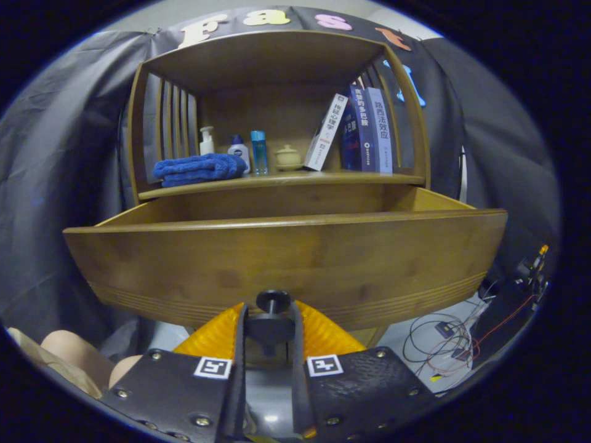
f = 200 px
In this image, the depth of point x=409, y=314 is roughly 16.4 cm.
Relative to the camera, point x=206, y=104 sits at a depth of 54.0 cm.
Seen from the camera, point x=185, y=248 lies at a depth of 13.3 cm.
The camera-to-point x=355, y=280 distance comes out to 14.7 cm.
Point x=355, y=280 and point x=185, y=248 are 13.3 cm apart.
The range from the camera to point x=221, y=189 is 30.0 cm.
